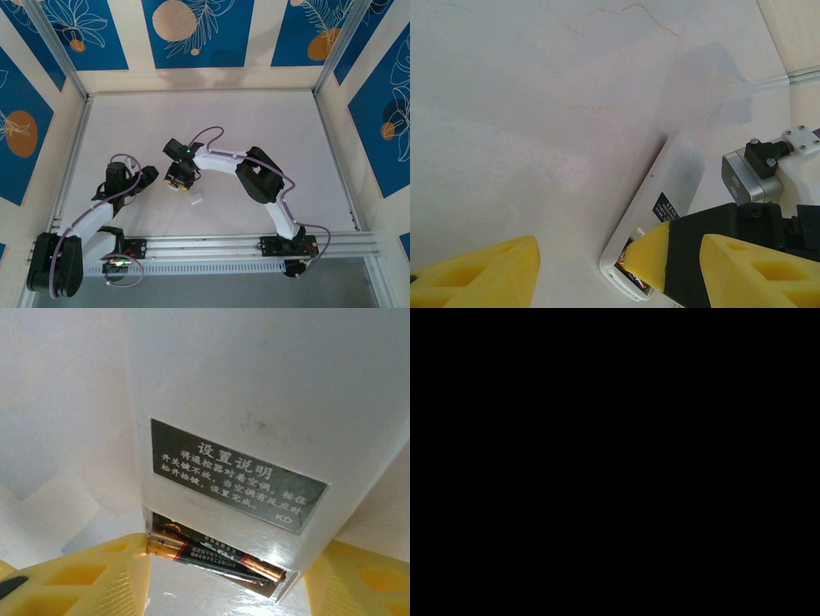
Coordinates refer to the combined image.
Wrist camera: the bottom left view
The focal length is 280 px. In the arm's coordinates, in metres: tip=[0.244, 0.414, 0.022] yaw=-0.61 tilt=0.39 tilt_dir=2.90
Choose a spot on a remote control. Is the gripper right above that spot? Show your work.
Remote control: at (284, 385)
Where the gripper would land: (229, 547)
Error right in the image ≈ 0.013 m
Error up in the image ≈ 0.064 m
Image right, in the arm's axes = (cos(yaw), sin(yaw)) = (cos(-0.61), sin(-0.61)) = (0.820, -0.573)
Image up, in the arm's axes = (-sin(yaw), cos(yaw)) = (0.573, 0.820)
Move = error right * image right + error up * image up = 0.013 * (0.820, -0.573) + 0.064 * (0.573, 0.820) = (0.047, 0.045) m
Goal = tip + move = (0.244, 0.414) + (0.047, 0.045) = (0.291, 0.459) m
Distance to move = sqrt(0.047^2 + 0.045^2) = 0.065 m
Lined up (within 0.02 m)? 0.065 >= 0.02, so no
